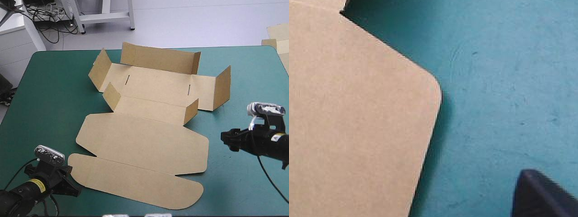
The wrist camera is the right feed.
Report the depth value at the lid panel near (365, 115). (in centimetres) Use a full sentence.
From the lens, the lid panel near (365, 115) is about 32.8 cm away.

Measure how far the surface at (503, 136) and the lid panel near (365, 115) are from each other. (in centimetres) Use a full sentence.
Going straight from the surface at (503, 136) to the lid panel near (365, 115) covers 9.7 cm.

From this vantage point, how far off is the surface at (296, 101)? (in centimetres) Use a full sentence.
From the lens, the surface at (296, 101) is about 34.0 cm away.

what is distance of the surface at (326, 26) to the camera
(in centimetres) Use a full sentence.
The z-distance from the camera to the surface at (326, 26) is 35.0 cm.

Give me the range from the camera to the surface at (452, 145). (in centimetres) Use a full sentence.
From where the picture was taken, the surface at (452, 145) is about 31.6 cm away.

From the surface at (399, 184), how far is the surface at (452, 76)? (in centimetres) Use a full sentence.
Measured point to point, the surface at (399, 184) and the surface at (452, 76) are 8.5 cm apart.

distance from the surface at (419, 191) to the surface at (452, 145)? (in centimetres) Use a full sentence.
The Euclidean distance from the surface at (419, 191) to the surface at (452, 145) measures 3.9 cm.

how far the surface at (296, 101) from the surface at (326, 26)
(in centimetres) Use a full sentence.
The distance of the surface at (296, 101) from the surface at (326, 26) is about 6.4 cm.

